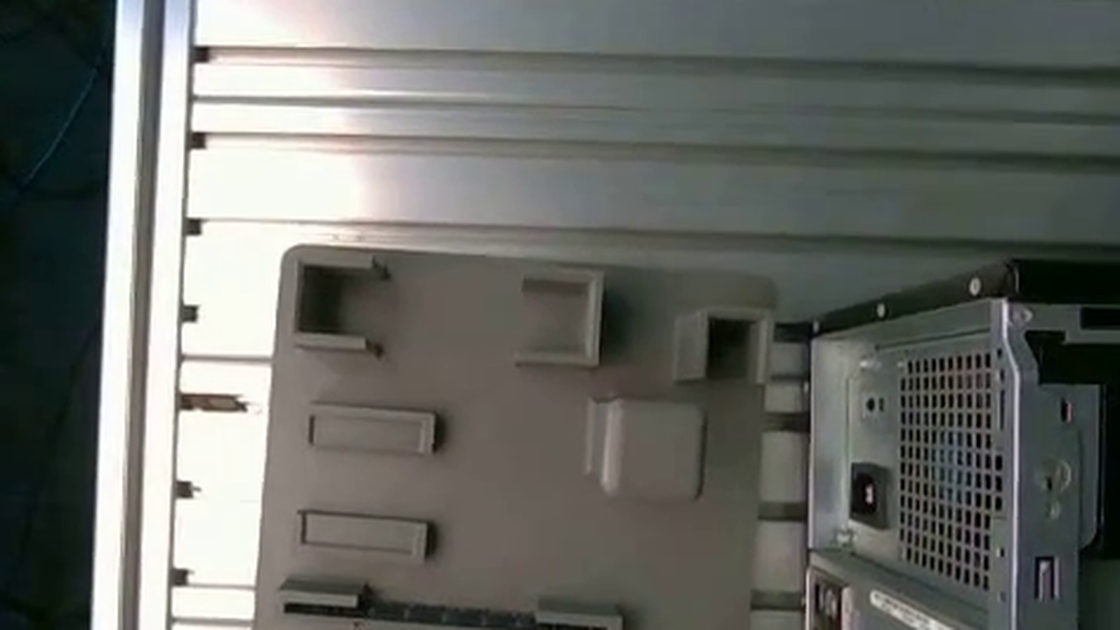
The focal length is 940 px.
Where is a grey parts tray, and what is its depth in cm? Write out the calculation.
Pixel: (515, 449)
Edges: (267, 475), (758, 507)
Size in pixels = √((758 − 267)² + (507 − 475)²) = 492 px
Actual size ≈ 21.7 cm
Depth = focal length × actual size / size in pixels = 940 × 21.7 / 492 = 41.5 cm
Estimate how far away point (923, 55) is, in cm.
41.7
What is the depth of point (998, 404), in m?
0.249
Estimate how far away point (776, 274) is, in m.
0.416
